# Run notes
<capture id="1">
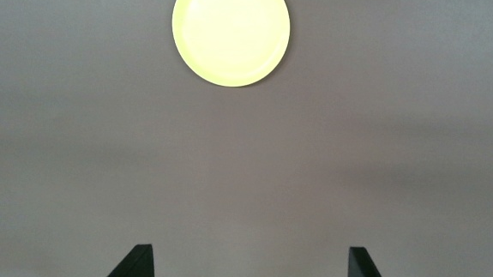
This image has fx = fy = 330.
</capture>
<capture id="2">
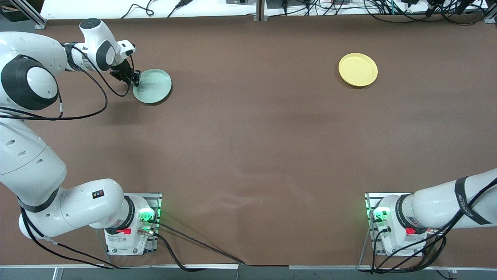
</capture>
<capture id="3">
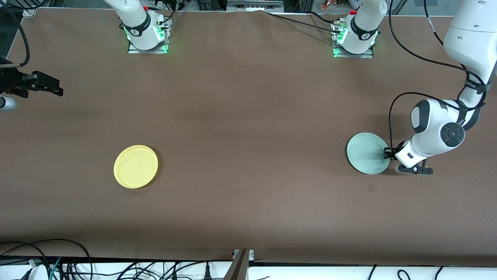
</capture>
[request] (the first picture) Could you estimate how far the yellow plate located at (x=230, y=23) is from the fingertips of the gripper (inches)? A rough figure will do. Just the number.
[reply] 17
